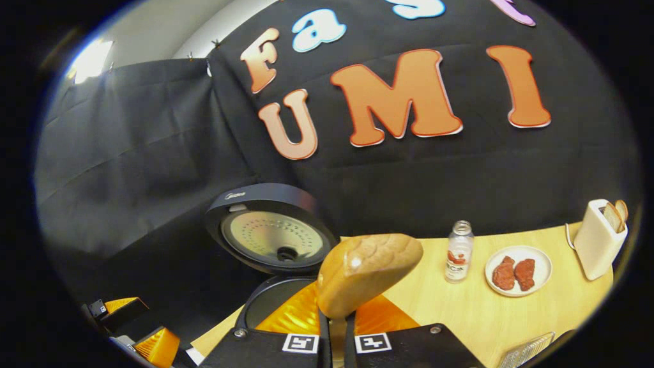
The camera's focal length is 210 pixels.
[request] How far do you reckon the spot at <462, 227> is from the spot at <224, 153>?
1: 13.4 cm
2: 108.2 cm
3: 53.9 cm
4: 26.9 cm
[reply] 2
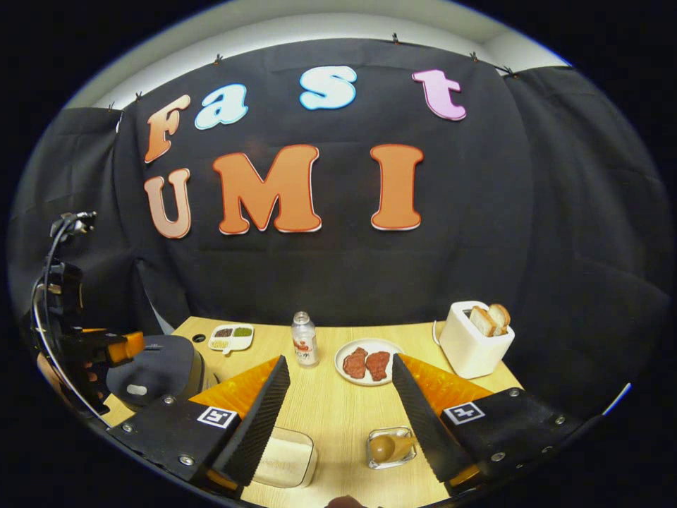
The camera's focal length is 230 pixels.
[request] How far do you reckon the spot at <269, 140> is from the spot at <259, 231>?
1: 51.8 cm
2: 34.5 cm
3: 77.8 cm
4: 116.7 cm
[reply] 2
